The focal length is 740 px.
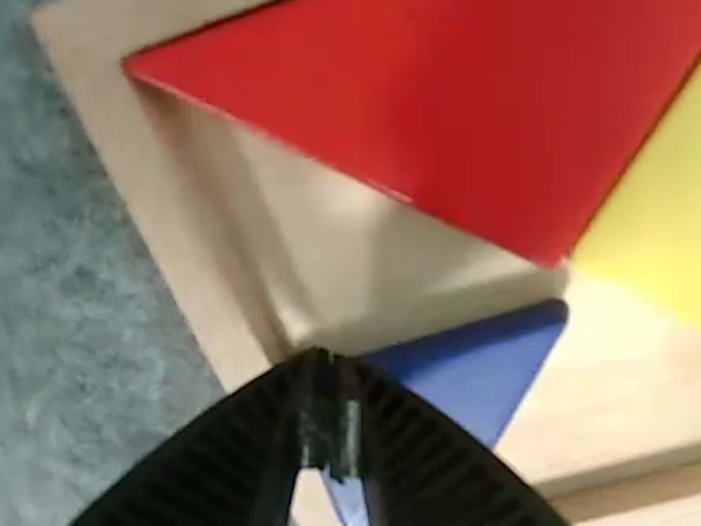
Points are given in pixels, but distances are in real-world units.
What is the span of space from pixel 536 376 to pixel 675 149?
0.143 feet

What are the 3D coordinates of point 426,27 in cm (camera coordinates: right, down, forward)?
(1.0, -3.1, 9.8)

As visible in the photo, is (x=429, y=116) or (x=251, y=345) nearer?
(x=429, y=116)

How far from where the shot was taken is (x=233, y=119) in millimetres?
105

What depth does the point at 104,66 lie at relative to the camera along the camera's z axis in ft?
0.341

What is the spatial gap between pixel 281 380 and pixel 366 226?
28 mm

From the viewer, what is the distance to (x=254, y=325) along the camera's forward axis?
0.123m

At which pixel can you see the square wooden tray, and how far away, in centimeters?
[122,117], 10.7 centimeters

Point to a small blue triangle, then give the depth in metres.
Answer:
(477, 361), 0.121 metres

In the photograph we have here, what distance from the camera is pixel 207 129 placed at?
0.114m

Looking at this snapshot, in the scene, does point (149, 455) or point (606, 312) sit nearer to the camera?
point (149, 455)

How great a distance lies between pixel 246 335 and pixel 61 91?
47 millimetres

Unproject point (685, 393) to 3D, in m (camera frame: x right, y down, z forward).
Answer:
(0.058, 0.023, 0.128)

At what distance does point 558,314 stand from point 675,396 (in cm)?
2.8

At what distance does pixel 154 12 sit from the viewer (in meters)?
0.100

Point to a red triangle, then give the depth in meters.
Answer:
(526, 53), 0.098 meters

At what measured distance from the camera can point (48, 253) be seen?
12.7 centimetres

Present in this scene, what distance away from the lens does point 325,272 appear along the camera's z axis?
0.405 ft

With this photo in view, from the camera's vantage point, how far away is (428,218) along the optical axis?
0.118 metres
